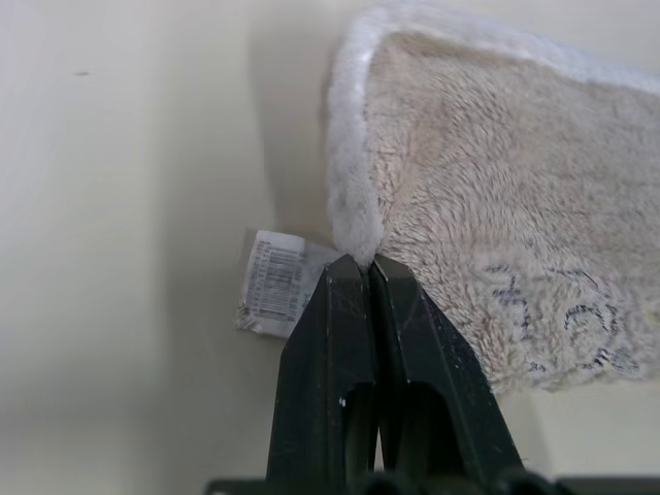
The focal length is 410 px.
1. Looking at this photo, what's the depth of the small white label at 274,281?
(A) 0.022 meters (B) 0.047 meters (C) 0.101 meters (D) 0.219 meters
(C) 0.101 meters
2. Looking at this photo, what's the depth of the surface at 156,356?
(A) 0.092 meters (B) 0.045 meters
(A) 0.092 meters
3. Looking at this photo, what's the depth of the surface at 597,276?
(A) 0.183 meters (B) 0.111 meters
(B) 0.111 meters
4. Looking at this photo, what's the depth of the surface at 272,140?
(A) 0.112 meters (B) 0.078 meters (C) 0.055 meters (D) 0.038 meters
(A) 0.112 meters
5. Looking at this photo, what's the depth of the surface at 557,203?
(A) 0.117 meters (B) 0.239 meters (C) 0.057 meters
(A) 0.117 meters
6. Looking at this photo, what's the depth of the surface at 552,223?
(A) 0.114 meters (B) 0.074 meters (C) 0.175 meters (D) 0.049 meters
(A) 0.114 meters
